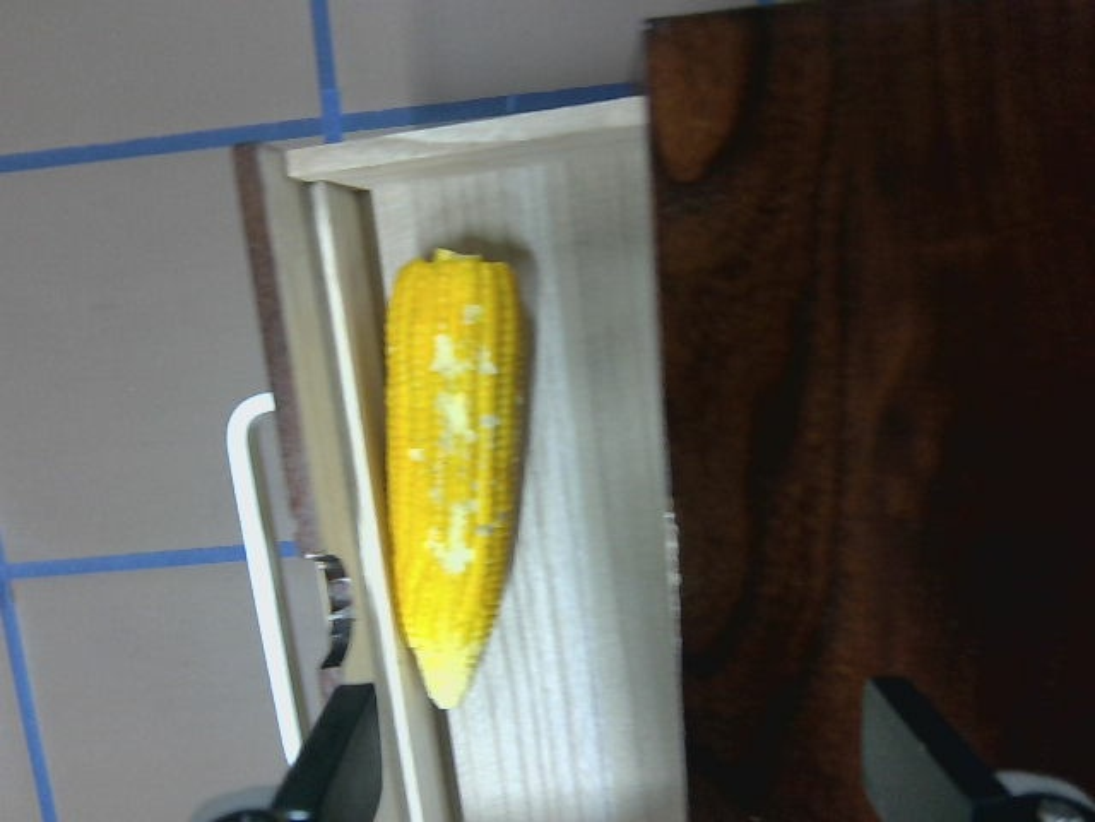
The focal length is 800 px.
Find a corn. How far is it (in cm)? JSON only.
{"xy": [454, 343], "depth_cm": 30.4}
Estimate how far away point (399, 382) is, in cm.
31.2
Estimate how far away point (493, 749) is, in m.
0.398
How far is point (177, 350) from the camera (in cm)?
47.2
